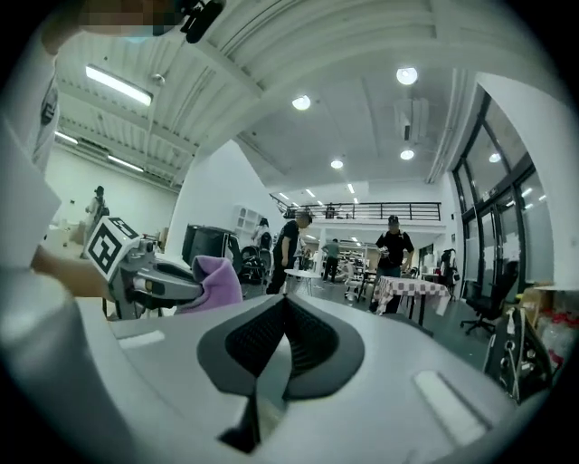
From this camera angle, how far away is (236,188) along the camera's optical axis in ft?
11.49

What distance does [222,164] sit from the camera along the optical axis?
3.01m

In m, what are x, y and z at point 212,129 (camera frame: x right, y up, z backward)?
(-1.184, 1.541, -1.715)

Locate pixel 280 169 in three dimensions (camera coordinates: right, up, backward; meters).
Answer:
(-0.397, 3.407, -7.623)

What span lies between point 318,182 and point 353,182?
190.1 cm

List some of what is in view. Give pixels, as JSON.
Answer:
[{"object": "ceiling lamps", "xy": [407, 75]}]

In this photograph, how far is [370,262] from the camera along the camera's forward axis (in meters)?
7.62

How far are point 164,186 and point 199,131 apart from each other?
3.35 metres

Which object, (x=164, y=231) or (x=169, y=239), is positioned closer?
(x=169, y=239)

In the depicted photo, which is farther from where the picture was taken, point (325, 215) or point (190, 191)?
point (325, 215)

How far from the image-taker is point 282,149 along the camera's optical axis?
6.12 m

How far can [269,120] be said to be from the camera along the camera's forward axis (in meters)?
4.48

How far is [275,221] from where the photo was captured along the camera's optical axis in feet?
16.18

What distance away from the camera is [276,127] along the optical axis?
4.82 meters

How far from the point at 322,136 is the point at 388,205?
405.4 cm

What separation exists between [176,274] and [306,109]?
18.201 ft

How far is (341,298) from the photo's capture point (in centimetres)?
286.3

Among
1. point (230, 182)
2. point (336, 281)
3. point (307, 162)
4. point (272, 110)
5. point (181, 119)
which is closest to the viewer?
point (272, 110)
